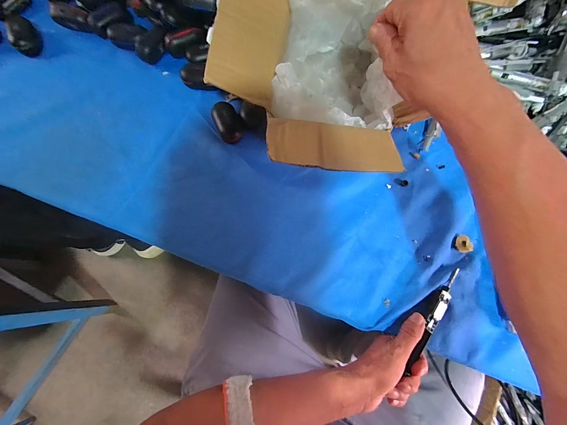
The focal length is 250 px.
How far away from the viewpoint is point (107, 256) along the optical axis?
98.0 cm

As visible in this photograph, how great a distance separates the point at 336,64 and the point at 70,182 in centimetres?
44.2

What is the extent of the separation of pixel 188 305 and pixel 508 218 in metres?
0.976

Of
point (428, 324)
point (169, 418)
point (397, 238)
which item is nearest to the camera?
point (169, 418)

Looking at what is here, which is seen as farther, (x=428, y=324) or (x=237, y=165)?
(x=237, y=165)

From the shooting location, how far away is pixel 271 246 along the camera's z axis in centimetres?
36.4

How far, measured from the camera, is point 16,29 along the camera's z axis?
405 mm

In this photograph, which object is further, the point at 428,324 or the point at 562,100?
the point at 562,100

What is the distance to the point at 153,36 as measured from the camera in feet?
1.354

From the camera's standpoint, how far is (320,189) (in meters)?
0.376

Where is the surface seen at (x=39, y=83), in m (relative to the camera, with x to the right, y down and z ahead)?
(-0.410, -0.217, 0.427)

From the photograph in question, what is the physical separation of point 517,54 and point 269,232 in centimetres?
47.3

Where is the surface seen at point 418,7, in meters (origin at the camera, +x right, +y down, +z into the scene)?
(0.107, -0.162, 0.200)

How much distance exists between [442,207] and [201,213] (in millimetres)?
359

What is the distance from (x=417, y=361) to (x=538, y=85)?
0.434 metres

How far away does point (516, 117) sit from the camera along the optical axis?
18.1 centimetres

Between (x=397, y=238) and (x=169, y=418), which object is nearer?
(x=169, y=418)

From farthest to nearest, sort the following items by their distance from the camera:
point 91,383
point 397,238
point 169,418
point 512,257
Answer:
point 91,383, point 397,238, point 169,418, point 512,257

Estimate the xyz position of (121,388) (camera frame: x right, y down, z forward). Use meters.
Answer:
(-0.549, 0.597, 0.860)

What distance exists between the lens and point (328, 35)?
0.371m

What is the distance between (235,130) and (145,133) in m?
0.148

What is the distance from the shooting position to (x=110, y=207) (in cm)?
37.4

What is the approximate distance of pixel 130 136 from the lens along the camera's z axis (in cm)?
40.2
